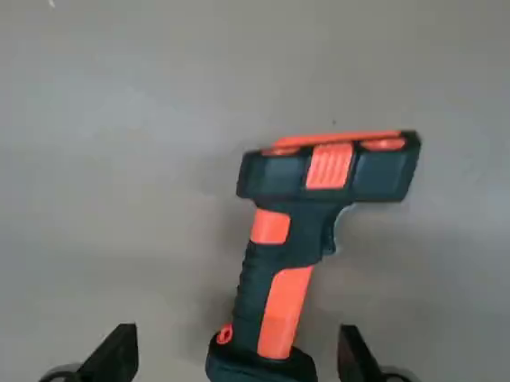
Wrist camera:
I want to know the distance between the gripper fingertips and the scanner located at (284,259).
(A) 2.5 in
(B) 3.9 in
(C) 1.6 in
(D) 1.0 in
(A) 2.5 in
